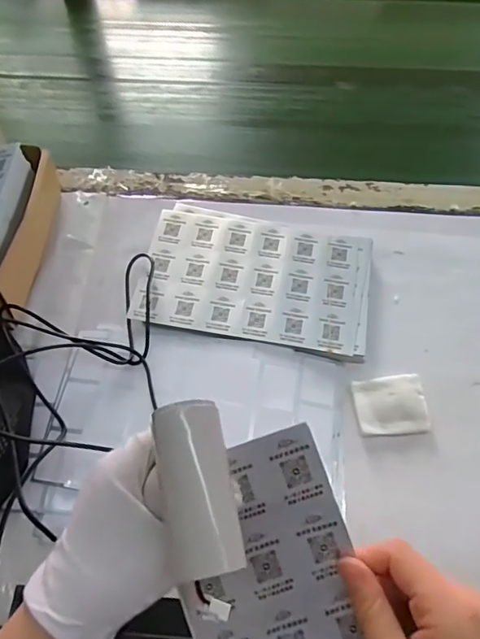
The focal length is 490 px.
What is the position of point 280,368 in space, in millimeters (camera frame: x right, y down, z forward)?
(35, 43, 432)

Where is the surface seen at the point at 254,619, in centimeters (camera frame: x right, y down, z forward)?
(0.8, 16.7, 27.5)

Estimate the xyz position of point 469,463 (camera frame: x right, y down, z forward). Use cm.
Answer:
(18.8, 11.9, 40.6)

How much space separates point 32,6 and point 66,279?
39.63 inches

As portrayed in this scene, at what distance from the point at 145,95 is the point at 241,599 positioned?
1.964ft

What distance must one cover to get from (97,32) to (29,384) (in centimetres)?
69.9

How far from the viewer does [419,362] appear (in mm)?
449

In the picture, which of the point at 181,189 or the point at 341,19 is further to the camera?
the point at 341,19

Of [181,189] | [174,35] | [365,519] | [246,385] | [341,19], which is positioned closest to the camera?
[365,519]

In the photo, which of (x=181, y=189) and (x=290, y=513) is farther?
(x=181, y=189)

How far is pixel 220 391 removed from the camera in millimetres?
421

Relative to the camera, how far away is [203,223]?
506mm

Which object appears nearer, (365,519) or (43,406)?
(365,519)

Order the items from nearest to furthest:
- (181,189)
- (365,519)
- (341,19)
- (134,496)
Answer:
(134,496), (365,519), (181,189), (341,19)

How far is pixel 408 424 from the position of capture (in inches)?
16.31

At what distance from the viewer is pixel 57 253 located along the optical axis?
50.6 cm

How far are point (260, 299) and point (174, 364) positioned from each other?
10.1cm

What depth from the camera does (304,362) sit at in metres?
0.437

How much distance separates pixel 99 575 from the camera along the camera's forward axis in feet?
0.788

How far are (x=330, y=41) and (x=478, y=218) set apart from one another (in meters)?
0.516

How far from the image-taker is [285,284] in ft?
1.539

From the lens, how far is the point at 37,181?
47.1 cm

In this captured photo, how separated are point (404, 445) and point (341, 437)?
5.4 cm
